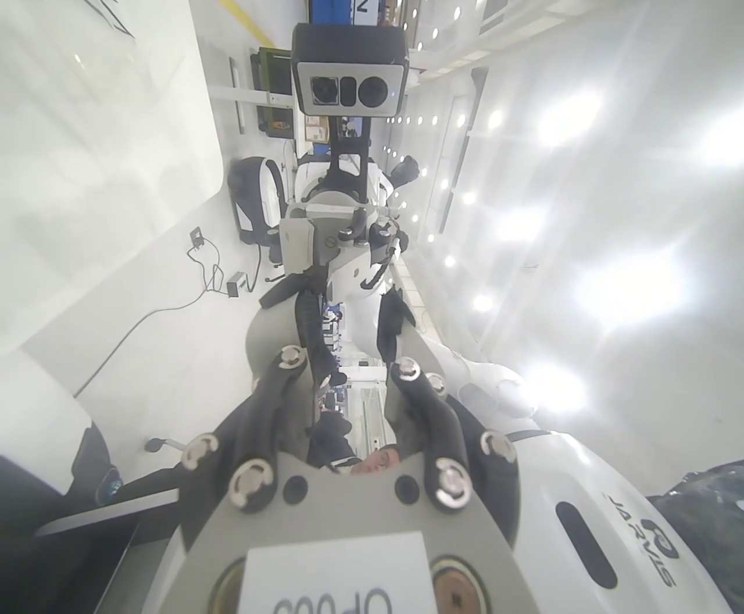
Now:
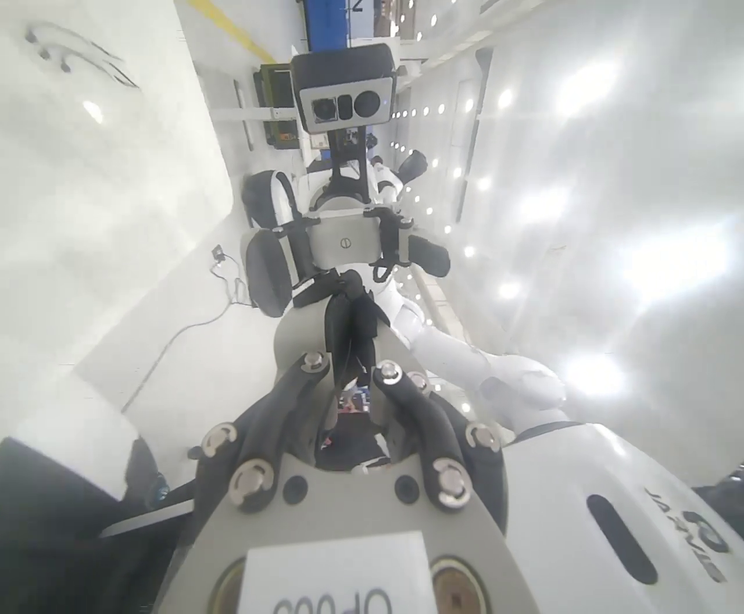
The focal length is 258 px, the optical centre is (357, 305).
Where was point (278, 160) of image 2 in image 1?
[269, 147]
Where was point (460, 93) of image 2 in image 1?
[453, 108]
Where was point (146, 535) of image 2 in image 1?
[92, 533]
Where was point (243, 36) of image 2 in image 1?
[243, 15]
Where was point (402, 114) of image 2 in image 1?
[397, 120]
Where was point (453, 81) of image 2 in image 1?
[448, 95]
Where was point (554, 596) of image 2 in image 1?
hidden
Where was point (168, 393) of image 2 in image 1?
[129, 380]
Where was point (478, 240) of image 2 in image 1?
[458, 251]
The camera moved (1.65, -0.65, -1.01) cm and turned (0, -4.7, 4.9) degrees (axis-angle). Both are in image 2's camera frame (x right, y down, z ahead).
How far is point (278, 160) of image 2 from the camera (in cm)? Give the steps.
In image 1: (269, 147)
Lens distortion: small
With the camera's turn undone = (269, 147) rotated by (0, 4.7, -4.9) degrees = (279, 158)
Parallax in y = 158 - 160 = -2 px, too small to triangulate
Estimated depth ≈ 305.3 cm
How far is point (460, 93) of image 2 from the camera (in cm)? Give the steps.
In image 1: (453, 108)
Lens distortion: small
With the camera's turn undone = (453, 108) rotated by (0, 4.7, -4.9) degrees = (460, 93)
Parallax in x = 460 - 460 = 0 px, too small to triangulate
Estimated depth ≈ 536.8 cm
